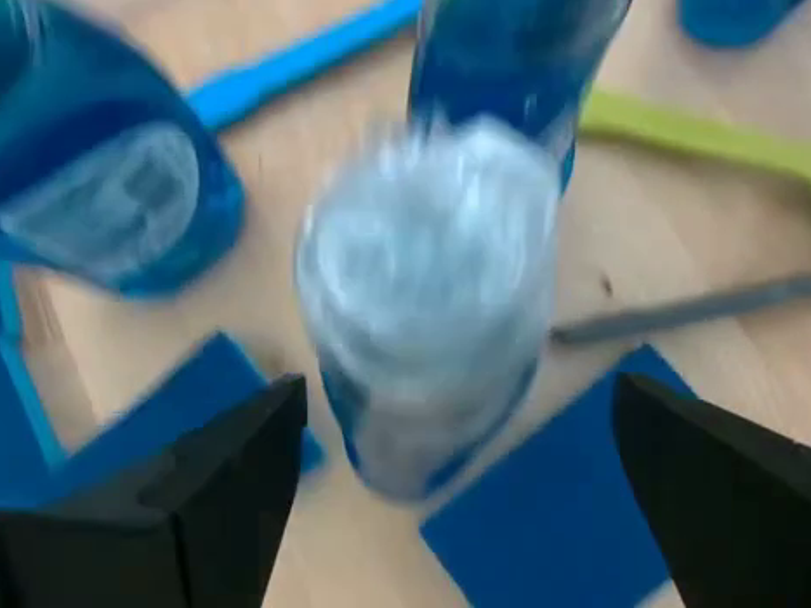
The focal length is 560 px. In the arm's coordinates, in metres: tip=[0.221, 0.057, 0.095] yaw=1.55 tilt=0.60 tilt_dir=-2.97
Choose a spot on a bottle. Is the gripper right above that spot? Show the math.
Bottle: at (37, 138)
Where the gripper would land: (463, 410)
Error right in the image ≈ -0.100 m
Error up in the image ≈ 0.061 m
Image right, in the arm's axes = (cos(yaw), sin(yaw)) = (cos(1.55), sin(1.55)) = (0.021, 1.000)
Image up, in the arm's axes = (-sin(yaw), cos(yaw)) = (-1.000, 0.021)
Move = error right × image right + error up × image up = -0.100 × (0.021, 1.000) + 0.061 × (-1.000, 0.021) = (-0.063, -0.099) m
New position = tip + move = (0.221, 0.057) + (-0.063, -0.099) = (0.158, -0.042) m
Distance to move = √((-0.063)² + (-0.099)²) = 0.117 m
Lined up (within 0.02 m)? 0.117 ≥ 0.02, so no
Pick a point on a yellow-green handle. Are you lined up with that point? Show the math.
Yellow-green handle: at (619, 115)
Where the gripper would land: (463, 410)
Error right in the image ≈ 0.068 m
Error up in the image ≈ 0.123 m
Image right, in the arm's axes = (cos(yaw), sin(yaw)) = (cos(1.55), sin(1.55)) = (0.021, 1.000)
Image up, in the arm's axes = (-sin(yaw), cos(yaw)) = (-1.000, 0.021)
Move = error right × image right + error up × image up = 0.068 × (0.021, 1.000) + 0.123 × (-1.000, 0.021) = (-0.122, 0.071) m
New position = tip + move = (0.221, 0.057) + (-0.122, 0.071) = (0.099, 0.128) m
Distance to move = √((-0.122)² + 0.071²) = 0.141 m
Lined up (within 0.02 m)? 0.141 ≥ 0.02, so no
